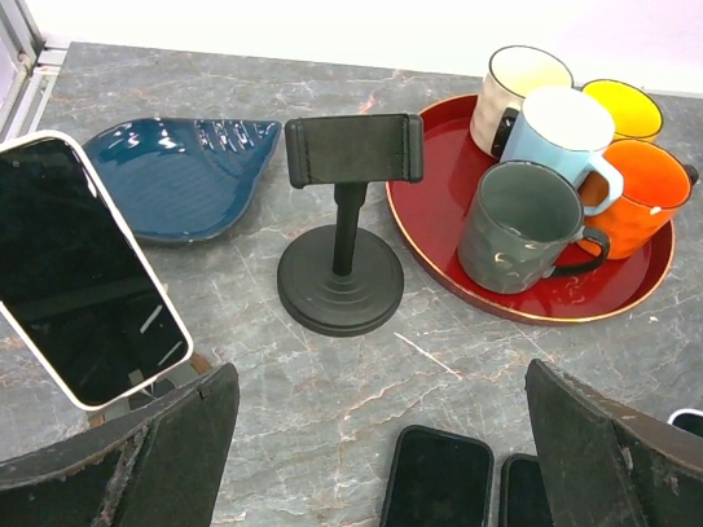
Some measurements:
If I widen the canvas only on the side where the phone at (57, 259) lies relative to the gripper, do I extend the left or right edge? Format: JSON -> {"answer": "left"}
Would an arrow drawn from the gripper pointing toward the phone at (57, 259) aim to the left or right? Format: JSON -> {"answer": "left"}
